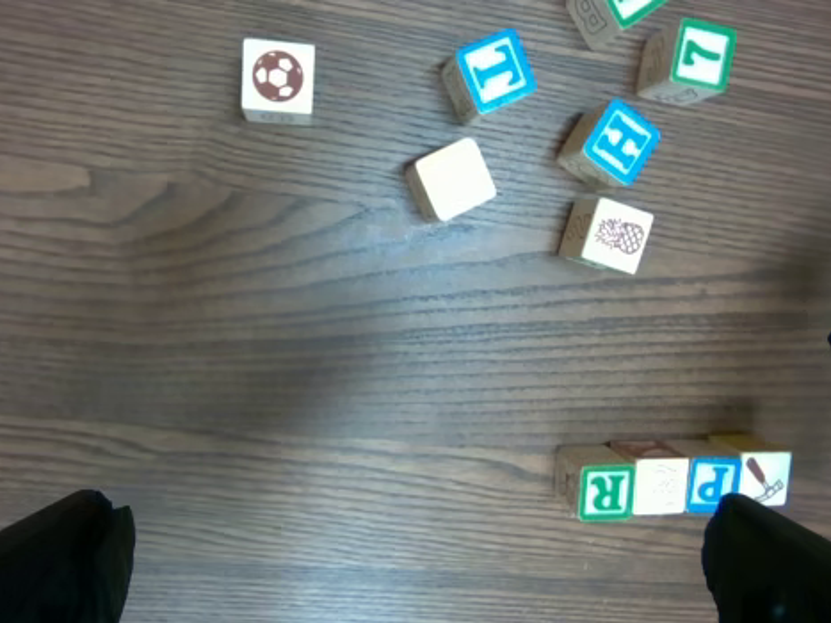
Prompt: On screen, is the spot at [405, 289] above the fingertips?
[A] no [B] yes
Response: B

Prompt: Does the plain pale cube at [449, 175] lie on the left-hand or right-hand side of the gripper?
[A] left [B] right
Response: B

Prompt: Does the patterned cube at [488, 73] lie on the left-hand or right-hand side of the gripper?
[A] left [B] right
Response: B

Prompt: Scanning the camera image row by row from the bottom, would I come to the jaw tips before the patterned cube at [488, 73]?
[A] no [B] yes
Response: B

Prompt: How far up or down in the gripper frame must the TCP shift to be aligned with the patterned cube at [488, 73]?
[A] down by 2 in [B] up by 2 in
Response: B

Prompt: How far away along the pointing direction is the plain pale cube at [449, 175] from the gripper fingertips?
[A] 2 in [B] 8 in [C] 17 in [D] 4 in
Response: B

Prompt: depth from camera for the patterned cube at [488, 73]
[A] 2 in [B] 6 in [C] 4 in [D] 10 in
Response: D

